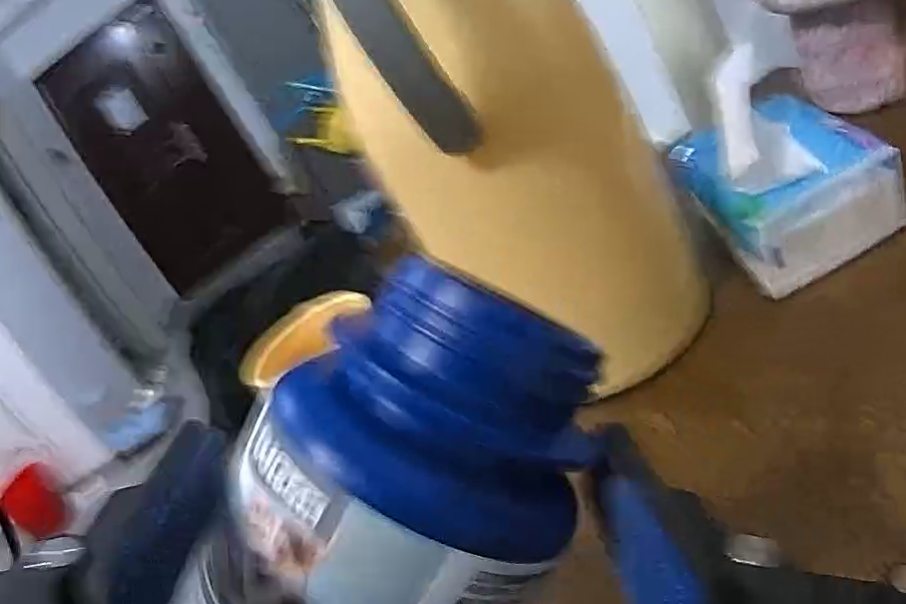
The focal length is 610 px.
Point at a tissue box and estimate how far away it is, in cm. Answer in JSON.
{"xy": [792, 233], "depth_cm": 27.0}
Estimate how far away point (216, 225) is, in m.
3.842
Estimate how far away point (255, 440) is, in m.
0.098
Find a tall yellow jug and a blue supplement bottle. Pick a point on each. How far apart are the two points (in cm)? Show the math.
Tall yellow jug: pixel (482, 98), depth ≈ 24.3 cm
Blue supplement bottle: pixel (399, 494), depth ≈ 8.5 cm
Gap in the image plane ≈ 10.6 cm
Depth gap = 24.3 - 8.5 = 15.8 cm
Total distance = √(gap in the image plane² + depth gap²) = √(10.6² + 15.8²) = 19.0 cm
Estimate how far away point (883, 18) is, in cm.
32.8
